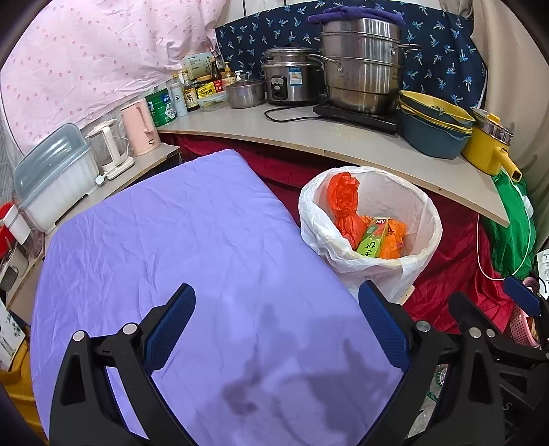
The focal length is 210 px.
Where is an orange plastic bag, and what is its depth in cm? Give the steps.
Position in the image: (343, 202)
Endpoints: (337, 173), (359, 245)
Apparent size = √((359 − 337)² + (245 − 173)²) = 75 px
Real size ≈ 13.9 cm
Distance = focal length × real size / apparent size = 210 × 13.9 / 75 = 38.9 cm
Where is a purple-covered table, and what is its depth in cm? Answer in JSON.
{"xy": [178, 247], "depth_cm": 33.2}
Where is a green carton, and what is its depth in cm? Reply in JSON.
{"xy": [372, 237], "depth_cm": 37.2}
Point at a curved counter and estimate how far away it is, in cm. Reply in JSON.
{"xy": [309, 137], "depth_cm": 51.8}
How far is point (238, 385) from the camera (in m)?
0.18
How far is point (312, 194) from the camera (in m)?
0.35
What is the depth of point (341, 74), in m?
0.48
